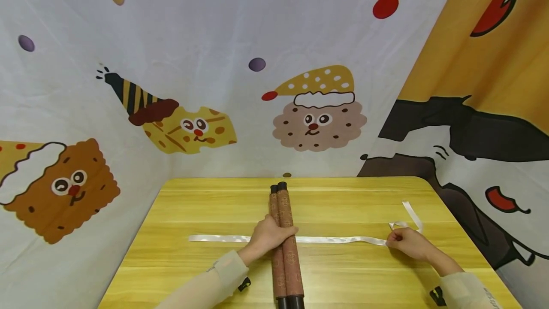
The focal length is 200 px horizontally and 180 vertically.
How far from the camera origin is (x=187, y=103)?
0.53 metres

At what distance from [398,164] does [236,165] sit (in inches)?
23.54

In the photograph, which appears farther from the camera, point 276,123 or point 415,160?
point 415,160

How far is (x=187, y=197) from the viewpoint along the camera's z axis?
70.7 centimetres

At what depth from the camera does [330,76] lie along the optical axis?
1.589 ft

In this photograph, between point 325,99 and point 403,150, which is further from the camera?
point 403,150

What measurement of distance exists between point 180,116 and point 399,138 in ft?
2.18

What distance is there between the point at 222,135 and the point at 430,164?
0.76m

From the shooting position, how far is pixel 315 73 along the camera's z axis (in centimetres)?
47.5

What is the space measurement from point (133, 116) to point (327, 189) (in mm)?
673

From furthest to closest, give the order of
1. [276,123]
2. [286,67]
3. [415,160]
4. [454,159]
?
[415,160], [454,159], [276,123], [286,67]

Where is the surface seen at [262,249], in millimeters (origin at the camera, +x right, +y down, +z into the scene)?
(-25, 237, 454)

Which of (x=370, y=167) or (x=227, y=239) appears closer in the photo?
(x=227, y=239)

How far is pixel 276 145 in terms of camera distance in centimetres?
65.6

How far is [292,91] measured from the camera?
50.8 centimetres

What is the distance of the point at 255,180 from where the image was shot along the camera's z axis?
80.9cm

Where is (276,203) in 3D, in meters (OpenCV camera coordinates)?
(0.010, 0.168, 0.620)

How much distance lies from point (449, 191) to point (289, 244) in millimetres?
604

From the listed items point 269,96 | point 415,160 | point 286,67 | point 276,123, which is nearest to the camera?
point 286,67

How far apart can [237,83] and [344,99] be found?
0.28 metres

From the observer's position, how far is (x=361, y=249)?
0.58 meters

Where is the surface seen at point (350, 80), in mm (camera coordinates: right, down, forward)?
(190, -200, 492)

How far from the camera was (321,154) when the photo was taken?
697mm
